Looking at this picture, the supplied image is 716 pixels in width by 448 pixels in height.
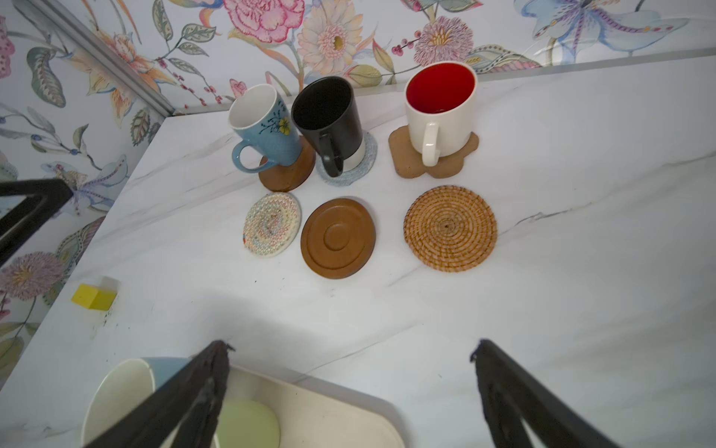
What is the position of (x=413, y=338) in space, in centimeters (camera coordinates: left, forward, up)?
(-7.0, 27.7, -12.7)

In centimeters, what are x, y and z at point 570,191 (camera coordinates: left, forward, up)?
(-25.6, 29.1, 2.5)

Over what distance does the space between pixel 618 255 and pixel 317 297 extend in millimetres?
329

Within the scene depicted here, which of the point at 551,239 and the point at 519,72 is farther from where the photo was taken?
the point at 519,72

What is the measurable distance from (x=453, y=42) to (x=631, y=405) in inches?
18.06

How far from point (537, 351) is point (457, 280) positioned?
3.54 inches

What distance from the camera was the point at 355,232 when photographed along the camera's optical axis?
342 millimetres

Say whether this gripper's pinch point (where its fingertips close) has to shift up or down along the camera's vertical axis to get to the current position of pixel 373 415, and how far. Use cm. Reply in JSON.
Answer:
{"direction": "down", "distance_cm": 13.9}

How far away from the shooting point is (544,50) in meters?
0.385

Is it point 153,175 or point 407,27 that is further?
point 153,175

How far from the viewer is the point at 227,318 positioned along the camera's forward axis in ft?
1.174

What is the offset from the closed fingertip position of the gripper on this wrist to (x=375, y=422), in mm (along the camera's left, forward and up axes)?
(-25, 158, -145)

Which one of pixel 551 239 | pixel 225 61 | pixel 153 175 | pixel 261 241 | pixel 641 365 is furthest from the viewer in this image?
pixel 153 175

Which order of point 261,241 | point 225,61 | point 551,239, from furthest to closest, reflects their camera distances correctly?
point 225,61, point 261,241, point 551,239

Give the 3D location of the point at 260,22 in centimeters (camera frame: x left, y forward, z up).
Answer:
(16.1, 44.8, 32.1)

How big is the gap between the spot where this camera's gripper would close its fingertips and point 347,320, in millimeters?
222

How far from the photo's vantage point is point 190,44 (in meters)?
0.521

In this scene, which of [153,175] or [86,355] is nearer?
[86,355]

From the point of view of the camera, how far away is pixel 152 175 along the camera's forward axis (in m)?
0.572

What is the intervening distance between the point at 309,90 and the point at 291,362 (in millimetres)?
332

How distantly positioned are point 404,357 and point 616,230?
255 mm

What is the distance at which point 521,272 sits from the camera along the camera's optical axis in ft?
0.891

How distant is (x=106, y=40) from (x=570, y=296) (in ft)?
3.064

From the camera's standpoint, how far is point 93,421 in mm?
245

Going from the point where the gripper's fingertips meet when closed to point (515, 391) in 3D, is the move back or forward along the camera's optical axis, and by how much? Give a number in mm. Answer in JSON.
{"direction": "back", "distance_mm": 21}

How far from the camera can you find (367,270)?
0.325m

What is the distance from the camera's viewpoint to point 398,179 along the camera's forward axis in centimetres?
36.7
